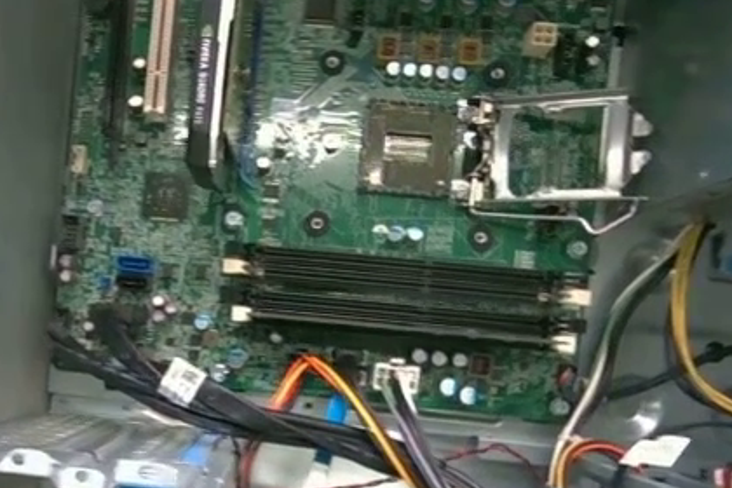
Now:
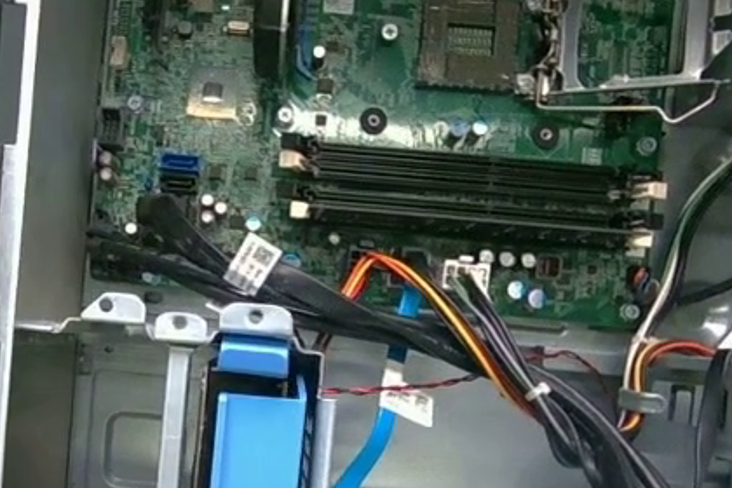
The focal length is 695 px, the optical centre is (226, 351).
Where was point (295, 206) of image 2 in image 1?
[236, 311]
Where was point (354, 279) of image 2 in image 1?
[287, 383]
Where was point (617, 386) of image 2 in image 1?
[545, 479]
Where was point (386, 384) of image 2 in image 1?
[309, 487]
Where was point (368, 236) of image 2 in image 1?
[308, 334]
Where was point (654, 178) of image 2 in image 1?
[581, 283]
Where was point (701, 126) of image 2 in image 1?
[630, 230]
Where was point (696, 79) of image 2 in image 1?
[616, 195]
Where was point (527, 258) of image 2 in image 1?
[458, 358]
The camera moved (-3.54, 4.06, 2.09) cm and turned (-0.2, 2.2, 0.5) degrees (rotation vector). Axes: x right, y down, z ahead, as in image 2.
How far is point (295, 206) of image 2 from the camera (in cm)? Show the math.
In image 1: (236, 311)
Lens distortion: small
With the camera's turn undone = (236, 311) rotated by (0.2, -2.2, -0.5) degrees = (209, 309)
Disparity in y = 309 − 206 = 103 px
Pixels from centre = 309 − 351 = -42 px
Depth = (focal length × move down − pixels from centre × move ahead) ÷ disparity = (695 × 4.06 − (-42) × 2.09) ÷ 103 = (2821.7 − (-87.78)) ÷ 103 = 2909.48 ÷ 103 = 28.2 cm
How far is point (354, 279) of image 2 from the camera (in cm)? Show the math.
In image 1: (287, 383)
Lens distortion: small
With the camera's turn undone = (287, 383) rotated by (0.2, -2.2, -0.5) degrees = (260, 380)
Disparity in y = 380 − 279 = 101 px
Pixels from centre = 380 − 351 = 29 px
Depth = (focal length × move down − pixels from centre × move ahead) ÷ disparity = (695 × 4.06 − 29 × 2.09) ÷ 101 = (2821.7 − 60.61) ÷ 101 = 2761.09 ÷ 101 = 27.3 cm
